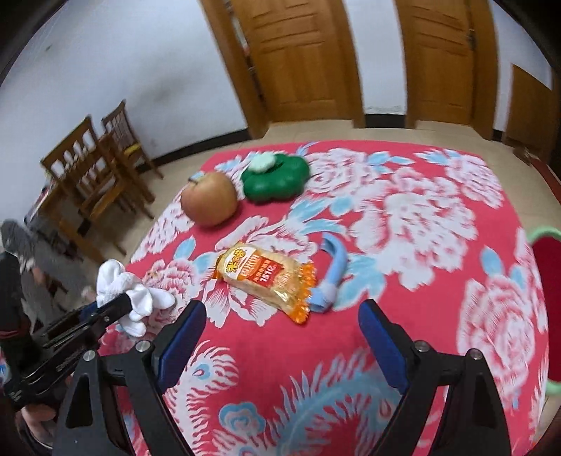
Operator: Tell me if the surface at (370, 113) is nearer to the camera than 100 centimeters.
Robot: nope
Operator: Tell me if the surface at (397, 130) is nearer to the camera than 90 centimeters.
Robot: nope
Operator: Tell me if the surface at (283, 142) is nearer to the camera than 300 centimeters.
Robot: yep
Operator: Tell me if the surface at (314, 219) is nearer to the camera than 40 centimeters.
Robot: yep
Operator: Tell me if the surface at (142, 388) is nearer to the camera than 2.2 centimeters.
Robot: nope
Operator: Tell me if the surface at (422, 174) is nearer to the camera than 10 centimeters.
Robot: nope
